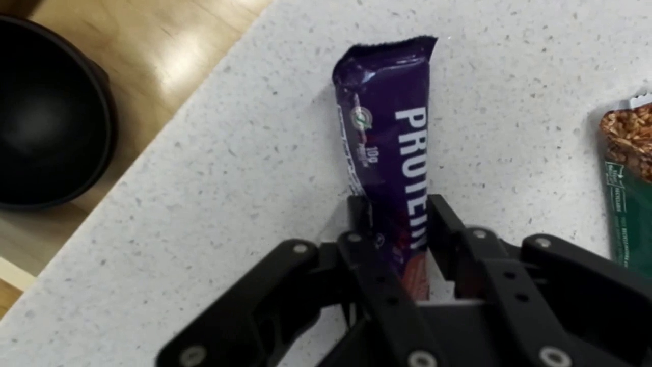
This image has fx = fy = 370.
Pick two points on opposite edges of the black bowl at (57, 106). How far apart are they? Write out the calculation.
True size ≈ 10.7 cm
Edge pixels: (58, 35), (58, 204)
Size in pixels = 204 - 35 = 169 px
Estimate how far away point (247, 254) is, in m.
0.18
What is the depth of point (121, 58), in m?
0.28
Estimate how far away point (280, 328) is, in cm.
10.6
